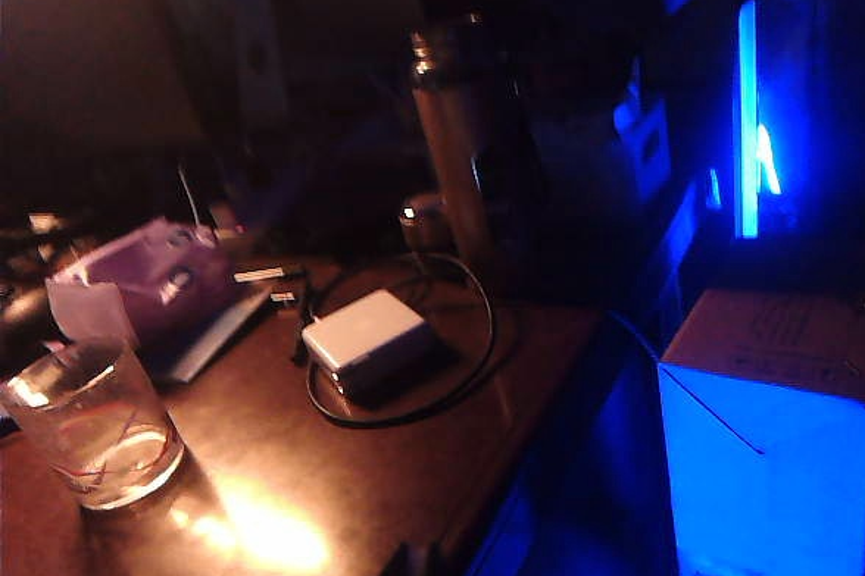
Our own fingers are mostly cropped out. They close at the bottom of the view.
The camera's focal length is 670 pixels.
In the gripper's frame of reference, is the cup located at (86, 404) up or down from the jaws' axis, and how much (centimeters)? down by 19.1
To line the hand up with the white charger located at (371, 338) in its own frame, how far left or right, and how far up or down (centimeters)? left by 7.9 / down by 20.6
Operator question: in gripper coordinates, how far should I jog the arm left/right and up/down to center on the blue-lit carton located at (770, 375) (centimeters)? right by 16.3 / down by 14.6
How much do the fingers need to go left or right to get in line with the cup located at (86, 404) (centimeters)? left by 23.8
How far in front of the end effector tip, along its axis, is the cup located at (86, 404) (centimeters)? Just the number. 25.0
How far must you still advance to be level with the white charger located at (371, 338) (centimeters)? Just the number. 34.4
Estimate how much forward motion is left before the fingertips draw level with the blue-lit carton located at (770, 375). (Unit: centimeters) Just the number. 23.1
